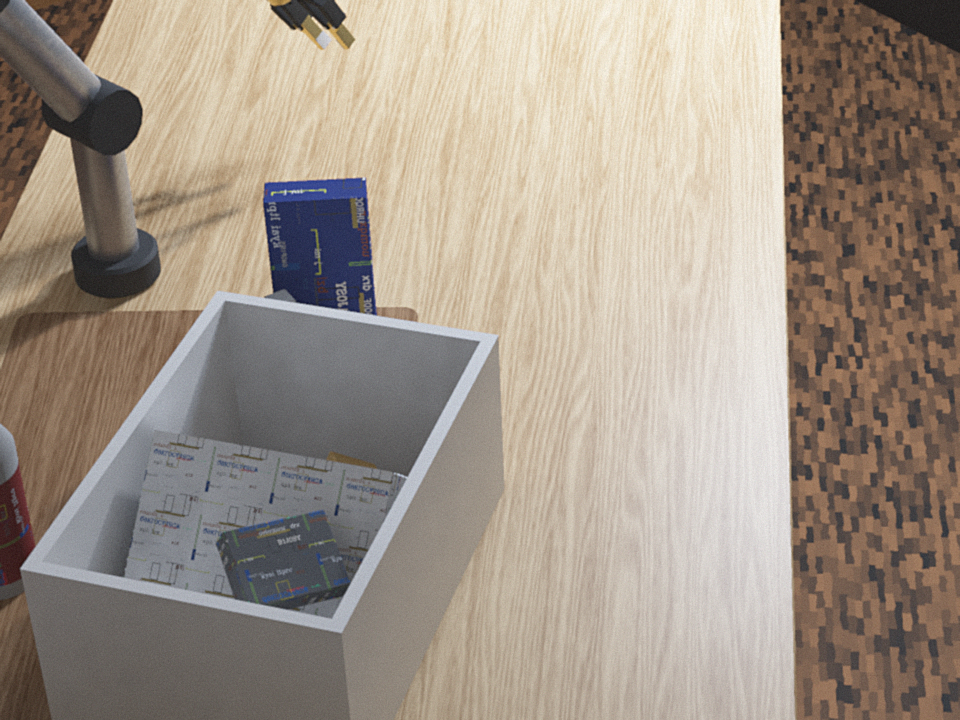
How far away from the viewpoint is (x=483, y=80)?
2.635 metres

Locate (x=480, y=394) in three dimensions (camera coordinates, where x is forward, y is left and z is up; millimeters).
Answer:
(1915, 0, -29)

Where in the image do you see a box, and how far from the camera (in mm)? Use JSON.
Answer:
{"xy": [321, 242], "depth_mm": 2131}

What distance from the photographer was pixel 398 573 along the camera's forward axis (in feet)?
5.798

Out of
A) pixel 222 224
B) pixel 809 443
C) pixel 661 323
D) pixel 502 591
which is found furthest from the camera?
pixel 809 443

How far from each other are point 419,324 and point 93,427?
37.0 centimetres

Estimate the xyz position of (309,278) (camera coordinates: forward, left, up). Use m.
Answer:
(2.155, 0.161, 0.077)

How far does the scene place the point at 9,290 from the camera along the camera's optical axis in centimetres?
232.6

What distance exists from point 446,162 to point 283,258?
0.401 meters

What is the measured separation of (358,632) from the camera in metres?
1.692

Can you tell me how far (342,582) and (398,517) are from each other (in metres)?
0.069

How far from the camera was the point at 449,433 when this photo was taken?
1.843 m

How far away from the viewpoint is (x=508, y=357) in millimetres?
2202

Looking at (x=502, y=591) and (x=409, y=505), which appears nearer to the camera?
(x=409, y=505)

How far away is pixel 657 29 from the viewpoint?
2.717 m

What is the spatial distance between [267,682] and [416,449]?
1.226 ft

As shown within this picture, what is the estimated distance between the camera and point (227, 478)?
1837mm

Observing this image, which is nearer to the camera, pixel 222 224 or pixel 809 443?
pixel 222 224
